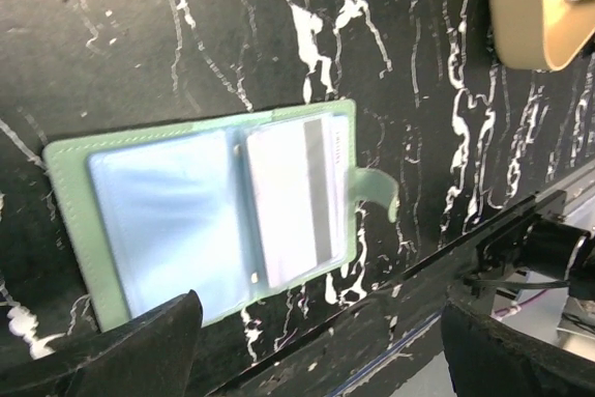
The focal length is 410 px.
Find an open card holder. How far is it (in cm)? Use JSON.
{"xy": [78, 196], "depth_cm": 15.6}
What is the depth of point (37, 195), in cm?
15.2
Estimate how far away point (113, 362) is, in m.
0.088
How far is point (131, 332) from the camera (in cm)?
10.3
